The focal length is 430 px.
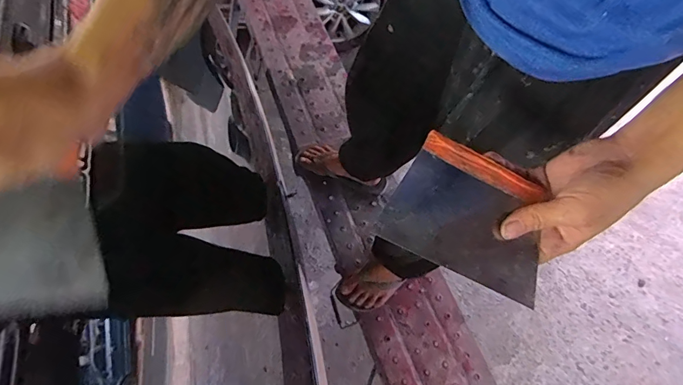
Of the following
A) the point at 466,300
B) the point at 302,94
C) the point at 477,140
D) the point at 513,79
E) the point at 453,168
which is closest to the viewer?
the point at 453,168

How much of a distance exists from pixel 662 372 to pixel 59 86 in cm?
266.5

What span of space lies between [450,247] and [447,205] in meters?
0.03

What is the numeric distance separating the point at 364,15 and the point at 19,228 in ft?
8.66

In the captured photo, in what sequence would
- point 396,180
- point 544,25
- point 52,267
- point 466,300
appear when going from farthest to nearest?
point 466,300
point 396,180
point 544,25
point 52,267

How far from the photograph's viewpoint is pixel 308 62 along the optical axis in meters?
1.44

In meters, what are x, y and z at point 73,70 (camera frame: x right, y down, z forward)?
(-0.141, -0.064, 0.228)

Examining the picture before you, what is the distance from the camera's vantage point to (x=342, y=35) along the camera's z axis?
8.777 ft

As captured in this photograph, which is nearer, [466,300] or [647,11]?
[647,11]

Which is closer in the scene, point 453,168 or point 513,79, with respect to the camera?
point 453,168

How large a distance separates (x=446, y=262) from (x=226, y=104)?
33.56 inches

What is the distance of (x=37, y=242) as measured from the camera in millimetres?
251

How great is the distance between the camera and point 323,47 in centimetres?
147.0

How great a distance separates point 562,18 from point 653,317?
7.984 feet

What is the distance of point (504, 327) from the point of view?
82.10 inches

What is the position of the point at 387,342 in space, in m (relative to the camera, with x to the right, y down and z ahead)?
(0.110, 0.359, 1.042)

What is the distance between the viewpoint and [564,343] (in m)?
2.12

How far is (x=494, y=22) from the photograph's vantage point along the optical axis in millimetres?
463

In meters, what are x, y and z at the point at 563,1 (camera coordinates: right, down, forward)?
(0.208, -0.179, 0.406)

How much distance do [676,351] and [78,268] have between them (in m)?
2.73

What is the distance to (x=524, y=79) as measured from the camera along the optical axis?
1.558 feet

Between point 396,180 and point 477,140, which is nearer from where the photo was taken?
point 477,140

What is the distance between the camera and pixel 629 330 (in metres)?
2.19
